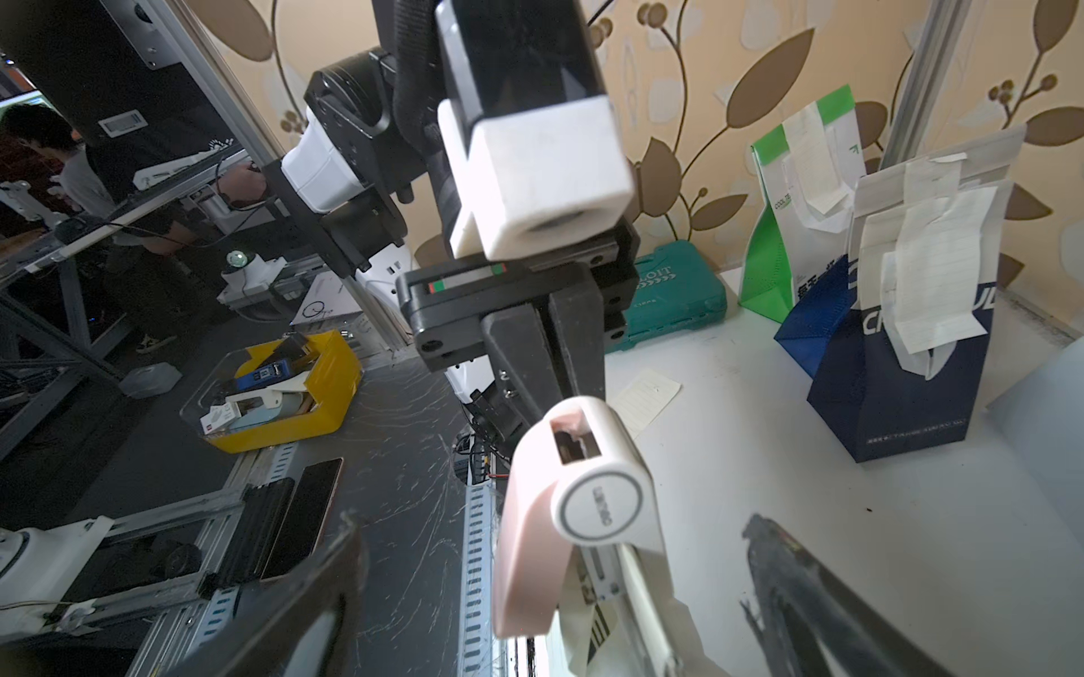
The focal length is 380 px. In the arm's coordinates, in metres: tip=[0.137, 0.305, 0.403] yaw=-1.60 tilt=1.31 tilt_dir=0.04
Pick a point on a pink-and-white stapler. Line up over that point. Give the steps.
Pink-and-white stapler: pixel (577, 498)
Where the gripper would land: (553, 547)
Offset right in the image ≈ 0.009 m
Offset up in the image ≈ 0.005 m
Image right, in the arm's axes = (cos(yaw), sin(yaw)) = (cos(-1.60), sin(-1.60)) = (-0.029, -1.000)
Image up, in the arm's axes = (-sin(yaw), cos(yaw)) = (1.000, -0.029)
Move = offset right * image right + offset up * image up = 0.009 * (-0.029, -1.000) + 0.005 * (1.000, -0.029) = (0.005, -0.009) m
New position = tip + move = (0.137, 0.305) + (0.005, -0.009) = (0.142, 0.296) m
Length of the move = sqrt(0.005^2 + (-0.009)^2) = 0.010 m
Lined up before moving (within 0.02 m)? 0.010 < 0.02, so yes
